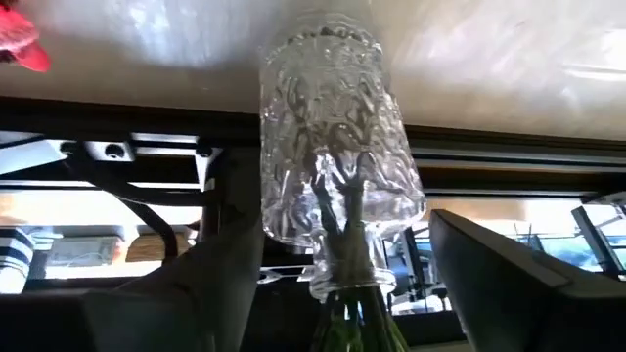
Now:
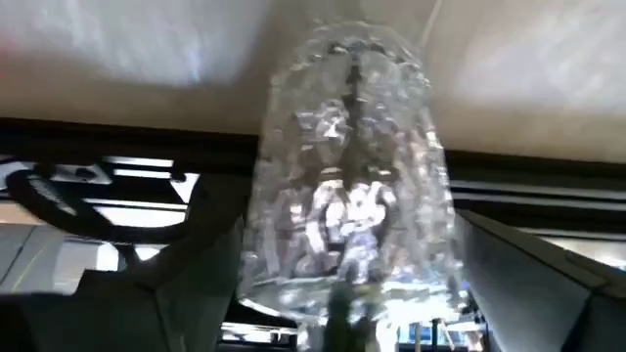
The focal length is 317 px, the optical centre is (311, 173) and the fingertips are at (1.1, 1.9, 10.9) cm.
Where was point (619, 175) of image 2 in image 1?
[530, 143]
